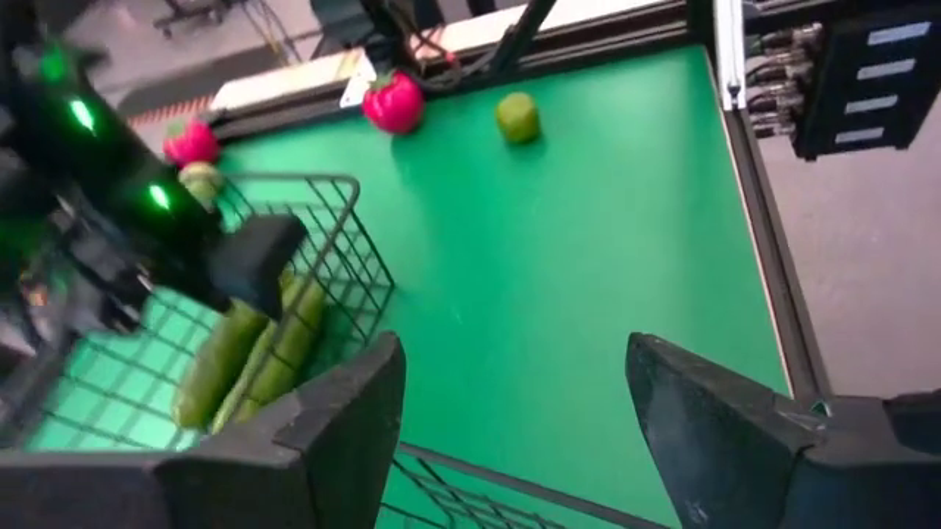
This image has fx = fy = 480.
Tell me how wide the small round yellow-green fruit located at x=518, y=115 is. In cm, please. 4.2 centimeters
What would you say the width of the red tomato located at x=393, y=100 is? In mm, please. 68 millimeters
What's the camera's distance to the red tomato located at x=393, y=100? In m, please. 0.549 meters
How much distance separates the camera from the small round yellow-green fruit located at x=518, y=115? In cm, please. 47.9 centimeters
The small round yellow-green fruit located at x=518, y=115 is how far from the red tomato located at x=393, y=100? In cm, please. 16.0 centimeters
